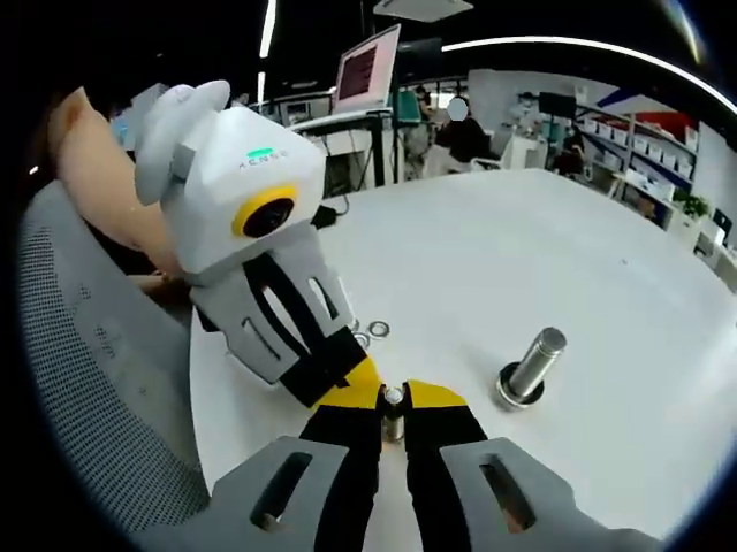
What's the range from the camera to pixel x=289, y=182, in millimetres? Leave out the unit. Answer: 77
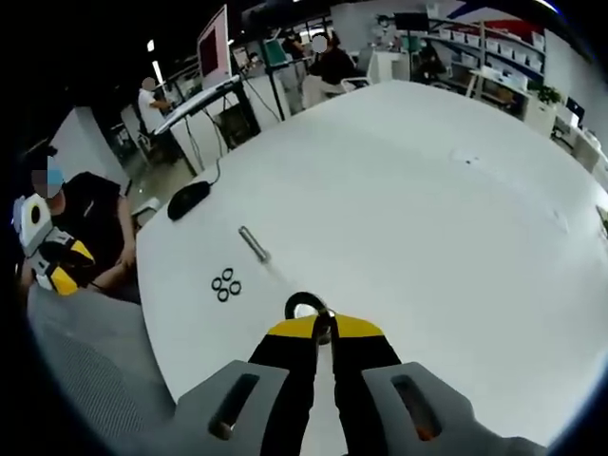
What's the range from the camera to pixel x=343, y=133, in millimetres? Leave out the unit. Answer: 411
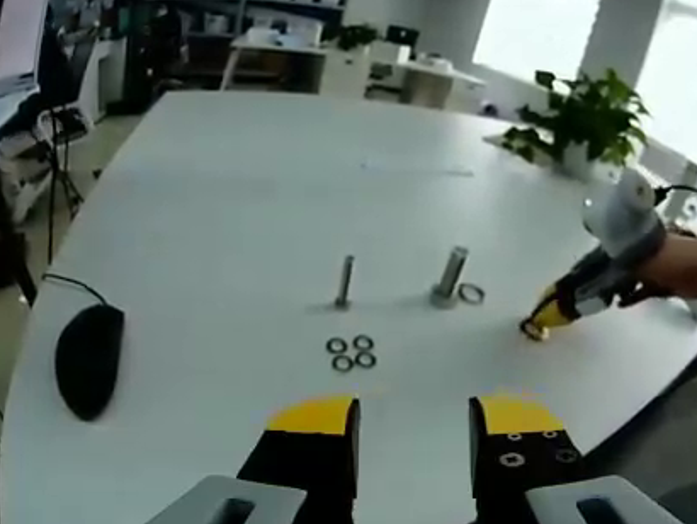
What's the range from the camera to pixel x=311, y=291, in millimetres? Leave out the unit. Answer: 376
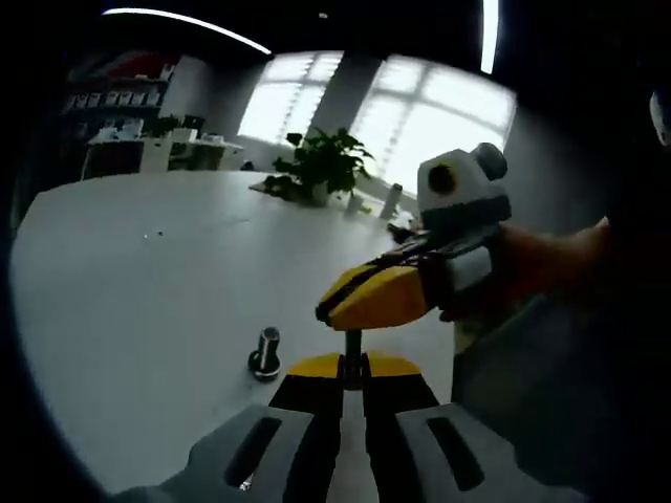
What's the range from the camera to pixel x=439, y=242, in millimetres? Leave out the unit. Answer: 168
